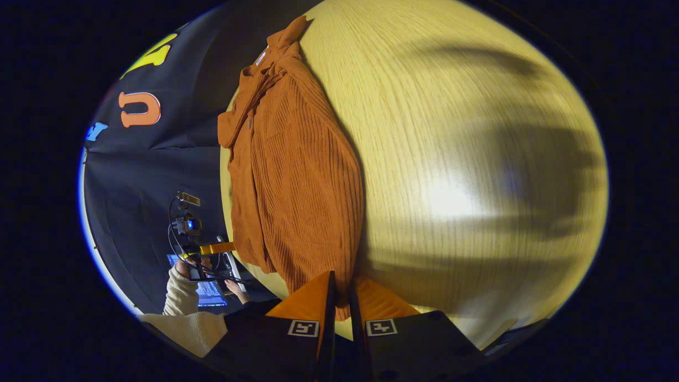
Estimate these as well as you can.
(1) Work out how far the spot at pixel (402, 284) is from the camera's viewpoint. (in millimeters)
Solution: ~108 mm
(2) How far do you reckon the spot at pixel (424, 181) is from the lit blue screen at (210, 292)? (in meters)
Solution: ~1.360 m
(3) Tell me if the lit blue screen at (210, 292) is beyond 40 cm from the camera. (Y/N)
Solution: Y
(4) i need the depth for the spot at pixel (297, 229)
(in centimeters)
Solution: ~17.3 cm
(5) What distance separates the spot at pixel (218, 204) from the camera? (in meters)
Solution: ~1.051 m
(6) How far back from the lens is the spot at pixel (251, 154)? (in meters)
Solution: ~0.257 m
